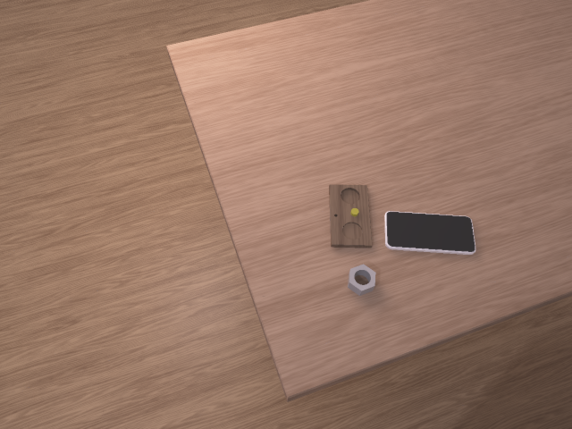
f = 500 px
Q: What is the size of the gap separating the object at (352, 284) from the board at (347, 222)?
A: 3.8 centimetres
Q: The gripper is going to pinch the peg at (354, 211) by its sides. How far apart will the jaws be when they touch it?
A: 1.2 centimetres
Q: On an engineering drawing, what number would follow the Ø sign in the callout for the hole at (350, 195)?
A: 3.2 centimetres
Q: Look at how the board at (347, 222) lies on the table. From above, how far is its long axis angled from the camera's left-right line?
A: 89°
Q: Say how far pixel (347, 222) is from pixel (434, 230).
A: 14.2 centimetres
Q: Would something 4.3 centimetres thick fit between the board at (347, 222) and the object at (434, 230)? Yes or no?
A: no
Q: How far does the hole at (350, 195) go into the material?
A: 0.6 centimetres
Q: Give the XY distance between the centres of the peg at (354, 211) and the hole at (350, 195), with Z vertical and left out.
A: 3.5 centimetres
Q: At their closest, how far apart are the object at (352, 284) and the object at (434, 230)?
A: 5.7 centimetres
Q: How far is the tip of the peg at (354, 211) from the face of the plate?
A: 0.6 centimetres
